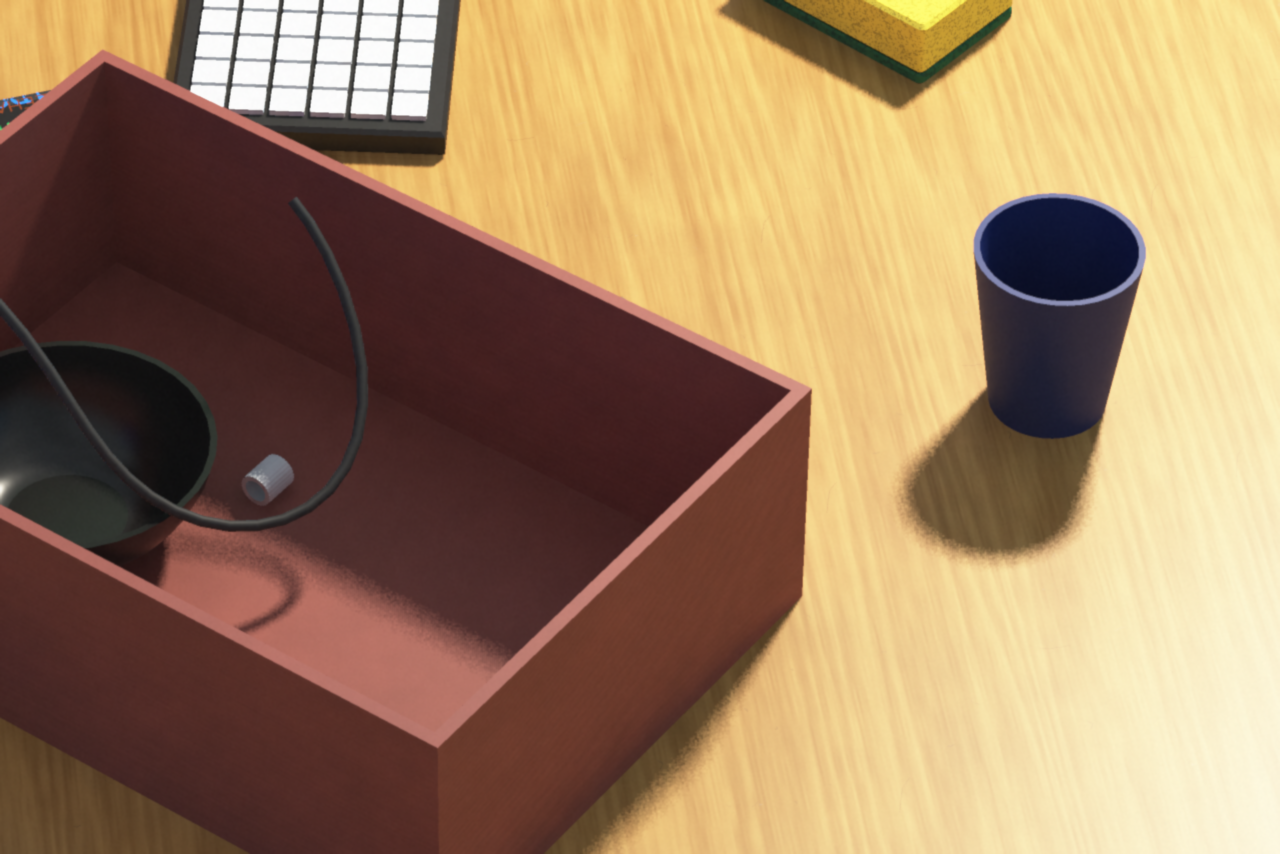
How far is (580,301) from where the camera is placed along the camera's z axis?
2.502 metres

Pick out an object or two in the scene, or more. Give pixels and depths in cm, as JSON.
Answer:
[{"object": "cup", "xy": [1054, 308], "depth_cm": 254.5}]

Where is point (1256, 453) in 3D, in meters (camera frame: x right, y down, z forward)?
(0.273, 0.012, 2.605)

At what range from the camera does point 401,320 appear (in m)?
2.583

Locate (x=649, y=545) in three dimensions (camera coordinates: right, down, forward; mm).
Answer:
(4, 48, 2382)

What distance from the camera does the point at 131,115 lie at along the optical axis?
261.7 centimetres

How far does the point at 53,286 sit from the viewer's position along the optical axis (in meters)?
2.648

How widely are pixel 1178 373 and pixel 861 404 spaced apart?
0.145 m

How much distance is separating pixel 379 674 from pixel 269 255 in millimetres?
225

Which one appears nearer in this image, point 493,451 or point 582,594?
point 582,594

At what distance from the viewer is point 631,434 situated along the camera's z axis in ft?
8.306

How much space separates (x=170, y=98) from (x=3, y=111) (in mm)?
160

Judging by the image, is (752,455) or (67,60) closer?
(752,455)

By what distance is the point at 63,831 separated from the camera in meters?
2.424

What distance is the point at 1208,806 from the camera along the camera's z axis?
2444mm

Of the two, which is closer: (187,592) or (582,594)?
(582,594)

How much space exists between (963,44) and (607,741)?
52.0cm

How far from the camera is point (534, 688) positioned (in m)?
2.346
